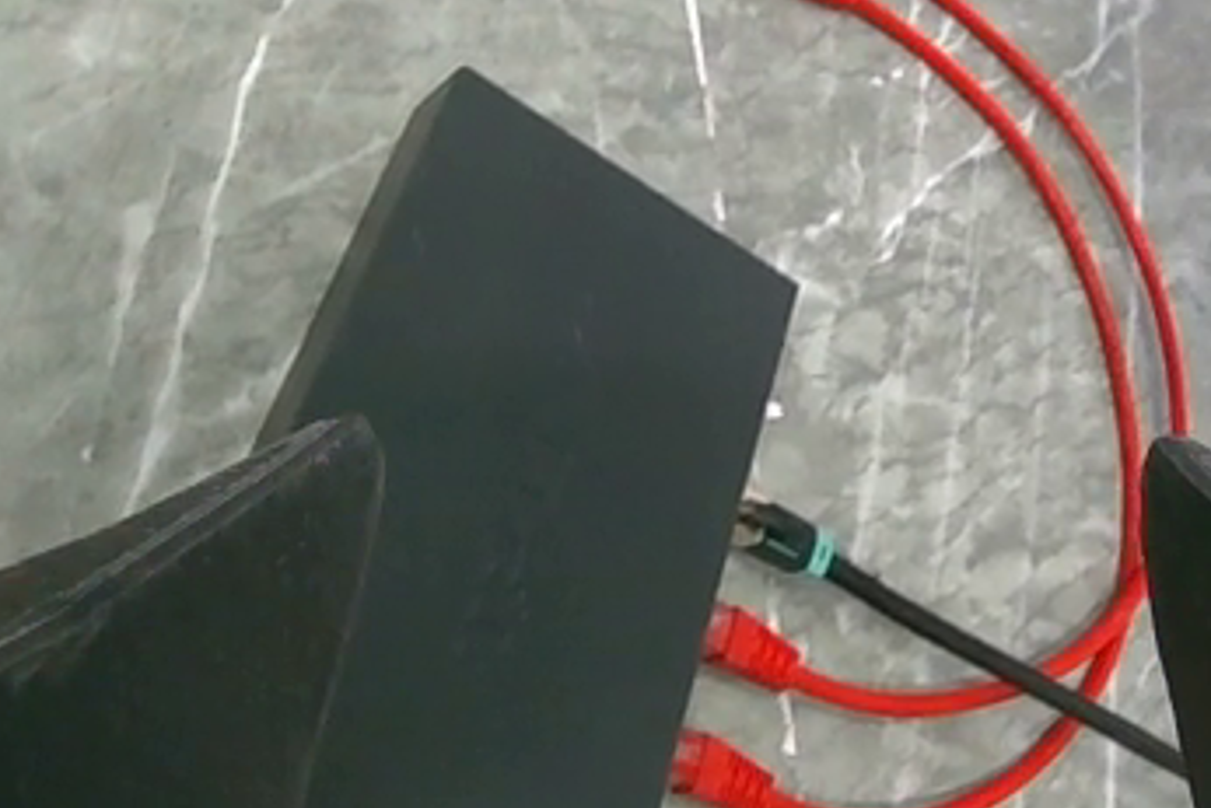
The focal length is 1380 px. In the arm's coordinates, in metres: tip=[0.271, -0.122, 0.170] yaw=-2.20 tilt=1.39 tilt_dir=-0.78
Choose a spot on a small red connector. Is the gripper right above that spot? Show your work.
Small red connector: pixel (715, 771)
Where the gripper would land: (249, 665)
Error right in the image ≈ 0.098 m
Error up in the image ≈ -0.010 m
Image right, in the arm's axes = (cos(yaw), sin(yaw)) = (cos(-2.20), sin(-2.20)) = (-0.589, -0.808)
Image up, in the arm's axes = (-sin(yaw), cos(yaw)) = (0.808, -0.589)
Move = error right × image right + error up × image up = 0.098 × (-0.589, -0.808) + (-0.010) × (0.808, -0.589) = (-0.066, -0.073) m
Target = tip + move = (0.271, -0.122) + (-0.066, -0.073) = (0.205, -0.195) m
Distance to move = √((-0.066)² + (-0.073)²) = 0.098 m
Lined up (within 0.02 m)? 0.098 ≥ 0.02, so no
